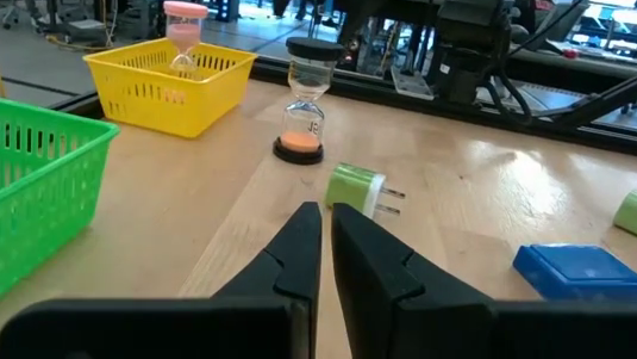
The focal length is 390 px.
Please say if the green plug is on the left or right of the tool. right
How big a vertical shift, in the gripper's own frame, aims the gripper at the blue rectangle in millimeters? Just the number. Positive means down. +83
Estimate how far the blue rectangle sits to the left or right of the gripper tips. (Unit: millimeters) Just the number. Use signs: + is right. +153
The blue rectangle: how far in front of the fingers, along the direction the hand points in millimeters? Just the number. 83
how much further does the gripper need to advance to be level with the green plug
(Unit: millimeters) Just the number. 133
